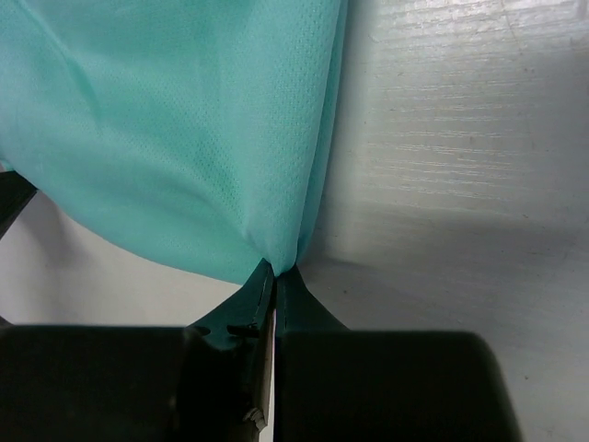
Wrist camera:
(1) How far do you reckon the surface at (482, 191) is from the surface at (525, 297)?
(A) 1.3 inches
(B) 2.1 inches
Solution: (A)
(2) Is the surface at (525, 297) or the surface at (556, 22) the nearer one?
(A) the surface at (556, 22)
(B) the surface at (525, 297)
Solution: (A)
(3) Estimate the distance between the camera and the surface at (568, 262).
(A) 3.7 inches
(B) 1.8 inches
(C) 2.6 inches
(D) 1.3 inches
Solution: (A)
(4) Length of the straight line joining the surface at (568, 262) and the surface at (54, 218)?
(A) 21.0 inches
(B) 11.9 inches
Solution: (B)
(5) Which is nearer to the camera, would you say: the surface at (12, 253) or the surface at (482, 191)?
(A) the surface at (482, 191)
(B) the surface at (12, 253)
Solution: (A)
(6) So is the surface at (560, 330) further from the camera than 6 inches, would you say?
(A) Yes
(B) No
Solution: (B)
